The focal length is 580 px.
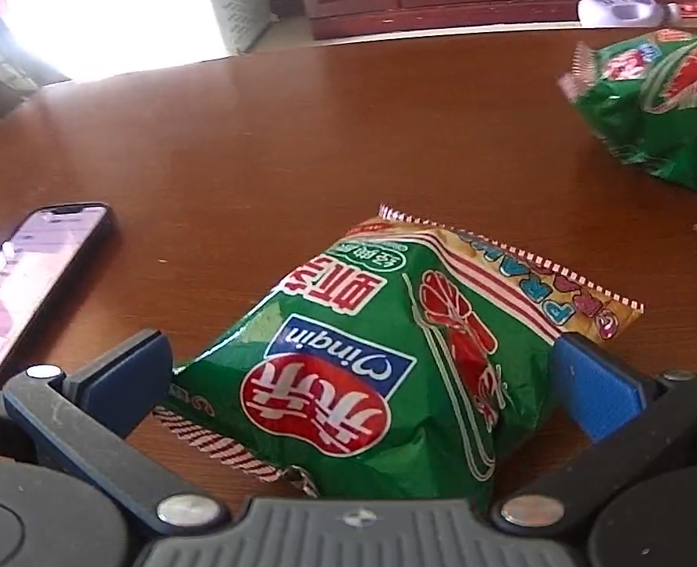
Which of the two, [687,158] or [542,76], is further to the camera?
[542,76]

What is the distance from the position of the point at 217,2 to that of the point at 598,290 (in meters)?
1.80

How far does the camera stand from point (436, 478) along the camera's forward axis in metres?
0.12

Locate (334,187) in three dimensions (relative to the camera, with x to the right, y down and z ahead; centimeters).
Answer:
(-0.8, -5.4, 32.8)

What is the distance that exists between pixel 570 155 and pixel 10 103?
127.2cm

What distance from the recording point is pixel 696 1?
152.5 centimetres

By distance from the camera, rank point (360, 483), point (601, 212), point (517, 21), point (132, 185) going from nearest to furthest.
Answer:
1. point (360, 483)
2. point (601, 212)
3. point (132, 185)
4. point (517, 21)

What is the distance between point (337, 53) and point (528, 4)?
147.8 cm

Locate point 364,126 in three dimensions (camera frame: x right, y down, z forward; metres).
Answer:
(0.011, -0.104, 0.377)

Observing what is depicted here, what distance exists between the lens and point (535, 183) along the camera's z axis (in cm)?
29.3

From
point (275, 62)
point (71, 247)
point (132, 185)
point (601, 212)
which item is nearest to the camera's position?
point (601, 212)

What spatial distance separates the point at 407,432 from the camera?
12.1cm

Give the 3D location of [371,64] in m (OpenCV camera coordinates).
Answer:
(0.019, -0.180, 0.457)

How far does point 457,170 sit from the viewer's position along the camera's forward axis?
316 mm

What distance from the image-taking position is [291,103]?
42.8 cm

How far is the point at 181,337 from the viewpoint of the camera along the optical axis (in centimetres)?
25.6

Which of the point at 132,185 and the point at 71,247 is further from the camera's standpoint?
the point at 132,185

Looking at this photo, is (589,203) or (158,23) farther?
(158,23)

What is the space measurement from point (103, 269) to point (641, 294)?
275 millimetres

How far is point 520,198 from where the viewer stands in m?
0.28

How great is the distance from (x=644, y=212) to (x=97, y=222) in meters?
0.30

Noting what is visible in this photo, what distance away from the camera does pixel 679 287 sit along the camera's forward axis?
217mm

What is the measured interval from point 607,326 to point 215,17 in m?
1.79
